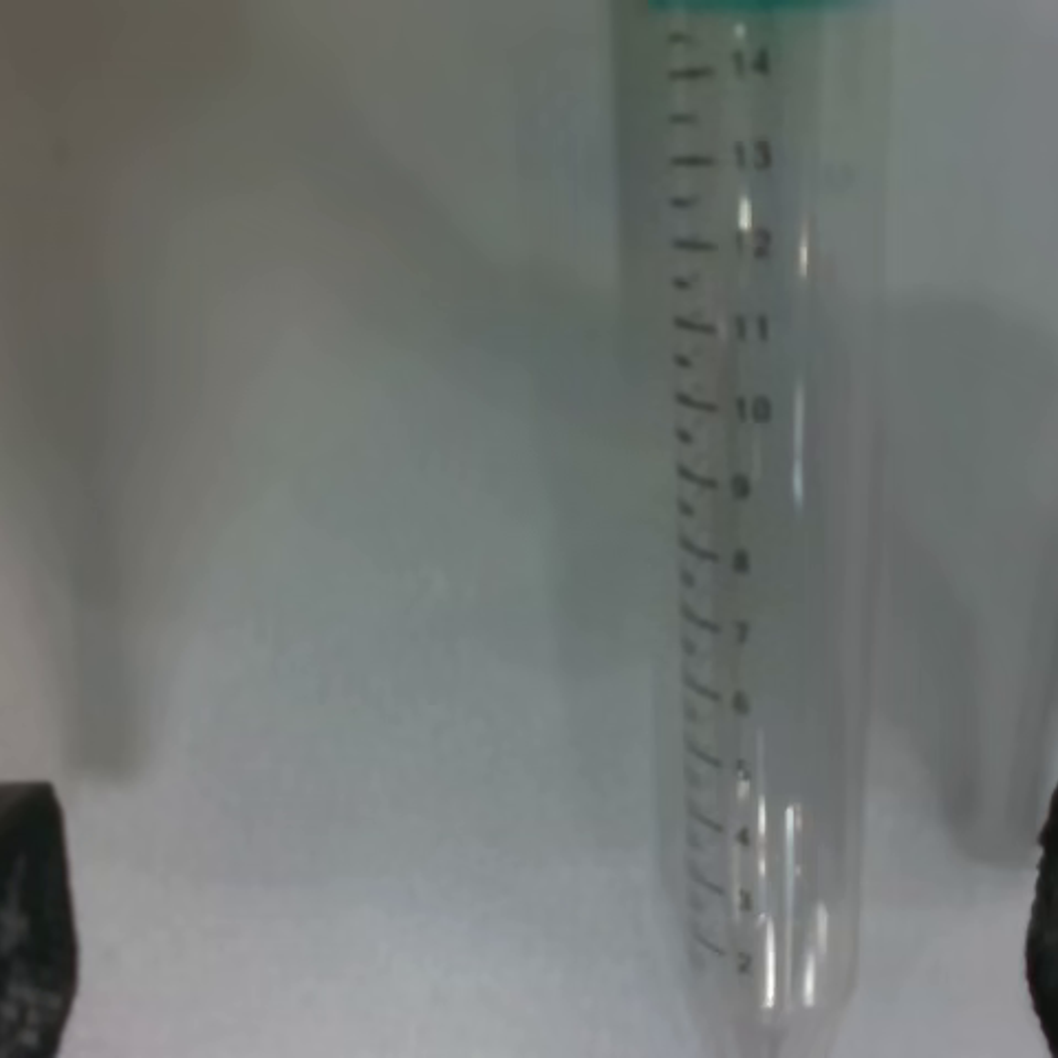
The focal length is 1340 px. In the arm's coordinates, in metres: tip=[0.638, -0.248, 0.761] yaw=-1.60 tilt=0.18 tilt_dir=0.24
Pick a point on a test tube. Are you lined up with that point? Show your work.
Test tube: at (761, 554)
Where the gripper would land: (539, 799)
Error right in the image ≈ 0.020 m
Error up in the image ≈ 0.027 m
Image right, in the arm's axes = (cos(yaw), sin(yaw)) = (cos(-1.60), sin(-1.60)) = (-0.029, -1.000)
Image up, in the arm's axes = (-sin(yaw), cos(yaw)) = (1.000, -0.029)
Move = error right * image right + error up * image up = 0.020 * (-0.029, -1.000) + 0.027 * (1.000, -0.029) = (0.026, -0.021) m
Target = tip + move = (0.638, -0.248) + (0.026, -0.021) = (0.664, -0.269) m
Length of the move = sqrt(0.026^2 + (-0.021)^2) = 0.033 m
Lined up (within 0.02 m)? 0.033 >= 0.02, so no
